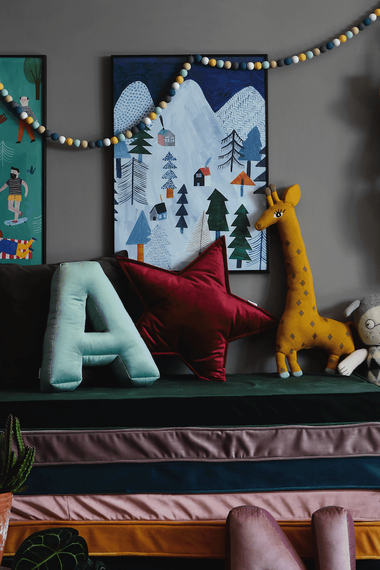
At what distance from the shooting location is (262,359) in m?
2.68

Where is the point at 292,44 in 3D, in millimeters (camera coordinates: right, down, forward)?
(358, -841, 2684)

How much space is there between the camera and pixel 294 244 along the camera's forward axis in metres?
2.60

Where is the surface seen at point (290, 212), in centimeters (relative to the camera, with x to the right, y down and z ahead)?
(34, -25, 260)

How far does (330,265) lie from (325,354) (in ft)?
1.01

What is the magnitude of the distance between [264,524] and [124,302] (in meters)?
0.91

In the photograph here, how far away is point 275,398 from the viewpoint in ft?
7.04

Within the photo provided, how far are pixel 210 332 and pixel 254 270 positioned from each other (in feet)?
1.03

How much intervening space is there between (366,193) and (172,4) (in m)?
0.94

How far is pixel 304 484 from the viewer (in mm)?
2125

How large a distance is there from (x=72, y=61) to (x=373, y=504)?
1763 millimetres

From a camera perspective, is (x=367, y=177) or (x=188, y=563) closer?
(x=188, y=563)

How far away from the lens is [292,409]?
7.02 ft

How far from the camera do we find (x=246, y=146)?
2.67 metres

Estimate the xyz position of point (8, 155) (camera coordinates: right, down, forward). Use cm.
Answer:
(-62, -44, 270)

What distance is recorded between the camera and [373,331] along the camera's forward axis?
2.52 metres

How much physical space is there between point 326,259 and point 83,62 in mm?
1083

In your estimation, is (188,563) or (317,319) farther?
(317,319)

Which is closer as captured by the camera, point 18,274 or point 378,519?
point 378,519

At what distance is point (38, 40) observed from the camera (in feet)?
8.89

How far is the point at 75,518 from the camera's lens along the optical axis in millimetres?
2140
